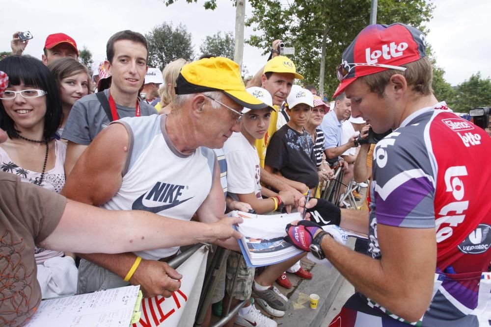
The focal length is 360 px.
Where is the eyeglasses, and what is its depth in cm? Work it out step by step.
Position in the image: (350, 66)
Opposite edges: (337, 70), (406, 68)
Size in pixels = √((406 - 337)² + (70 - 68)²) = 69 px
Actual size ≈ 18.5 cm
Distance from the camera = focal length · actual size / size in pixels = 360 · 18.5 / 69 = 96.5 cm
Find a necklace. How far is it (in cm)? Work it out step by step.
Position in the image: (45, 156)
Opposite edges: (33, 139), (42, 182)
Size in pixels = √((42 - 33)² + (182 - 139)²) = 44 px
Actual size ≈ 14.3 cm
Distance from the camera = focal length · actual size / size in pixels = 360 · 14.3 / 44 = 117.0 cm
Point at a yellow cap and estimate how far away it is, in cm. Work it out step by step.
Position in the image: (216, 80)
Opposite edges: (180, 69), (267, 105)
Size in pixels = √((267 - 180)² + (105 - 69)²) = 94 px
Actual size ≈ 25.3 cm
Distance from the camera = focal length · actual size / size in pixels = 360 · 25.3 / 94 = 96.9 cm
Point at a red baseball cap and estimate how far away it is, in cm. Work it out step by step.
Position in the image: (380, 52)
Opposite edges: (337, 71), (422, 32)
Size in pixels = √((422 - 337)² + (71 - 32)²) = 94 px
Actual size ≈ 23.0 cm
Distance from the camera = focal length · actual size / size in pixels = 360 · 23.0 / 94 = 88.1 cm
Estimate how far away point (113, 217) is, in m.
0.81
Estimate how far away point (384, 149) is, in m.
0.77
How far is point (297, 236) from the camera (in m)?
1.02
